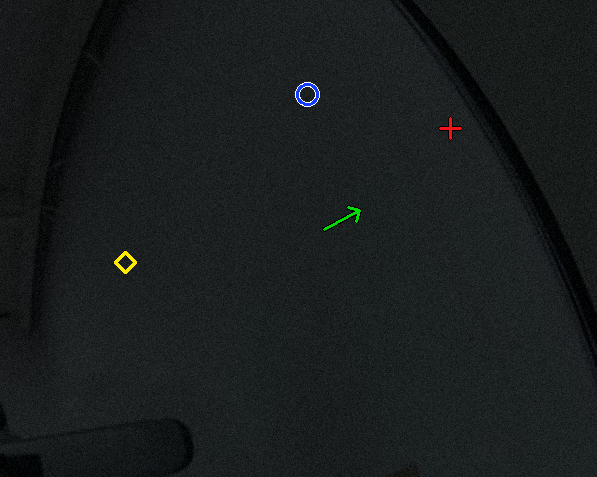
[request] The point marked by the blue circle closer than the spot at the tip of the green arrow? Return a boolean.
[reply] False
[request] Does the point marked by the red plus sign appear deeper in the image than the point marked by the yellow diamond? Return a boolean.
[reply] False
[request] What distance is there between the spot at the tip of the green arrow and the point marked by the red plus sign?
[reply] 16.6cm.
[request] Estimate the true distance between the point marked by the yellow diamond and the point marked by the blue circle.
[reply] 87.0cm.
